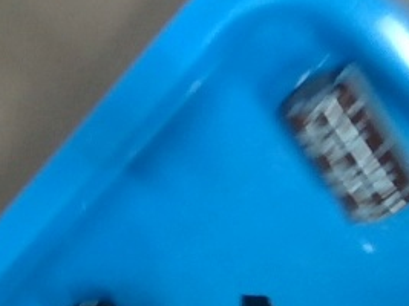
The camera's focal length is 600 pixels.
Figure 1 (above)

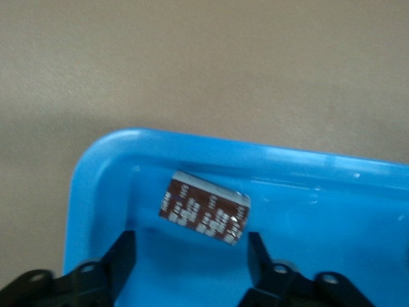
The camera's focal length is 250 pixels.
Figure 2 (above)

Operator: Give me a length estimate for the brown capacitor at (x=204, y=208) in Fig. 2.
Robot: Estimated 4.5 centimetres.
